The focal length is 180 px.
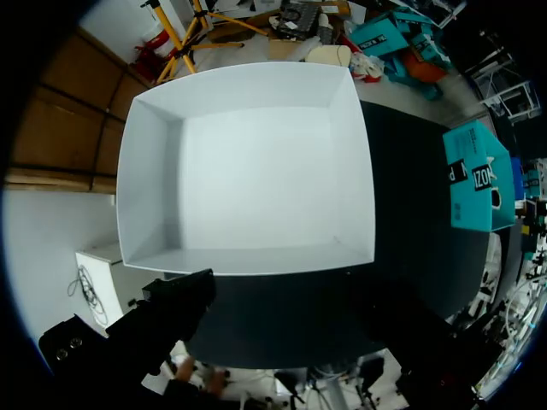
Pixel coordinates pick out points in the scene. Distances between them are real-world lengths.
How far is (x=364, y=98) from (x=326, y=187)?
1.281 m

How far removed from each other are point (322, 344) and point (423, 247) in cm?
35.8

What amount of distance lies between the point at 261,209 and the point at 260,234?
0.156ft

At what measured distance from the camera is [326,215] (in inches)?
13.57

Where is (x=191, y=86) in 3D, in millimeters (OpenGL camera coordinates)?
(-147, 207, -225)

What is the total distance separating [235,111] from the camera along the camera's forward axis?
1.108 ft

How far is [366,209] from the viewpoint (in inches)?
8.75

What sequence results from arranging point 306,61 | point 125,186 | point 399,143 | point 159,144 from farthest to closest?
point 306,61 > point 399,143 > point 159,144 > point 125,186

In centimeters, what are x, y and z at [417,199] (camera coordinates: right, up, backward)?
(34.1, 2.5, -34.8)

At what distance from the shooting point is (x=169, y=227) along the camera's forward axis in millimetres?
340

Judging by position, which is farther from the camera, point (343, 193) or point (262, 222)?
point (262, 222)

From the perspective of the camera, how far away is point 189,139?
0.337 m

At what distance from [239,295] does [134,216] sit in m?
0.261

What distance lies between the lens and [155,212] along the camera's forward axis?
306mm

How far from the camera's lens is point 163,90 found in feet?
0.690

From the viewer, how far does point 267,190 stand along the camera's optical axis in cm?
34.2

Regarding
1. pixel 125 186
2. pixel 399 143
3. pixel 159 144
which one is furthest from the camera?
pixel 399 143

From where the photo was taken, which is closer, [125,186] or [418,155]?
[125,186]

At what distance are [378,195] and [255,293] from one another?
33.1 centimetres

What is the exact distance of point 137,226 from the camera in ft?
0.810

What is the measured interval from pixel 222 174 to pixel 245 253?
158 mm

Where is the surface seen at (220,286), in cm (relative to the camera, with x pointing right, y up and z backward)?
(-12.4, -16.3, -34.4)
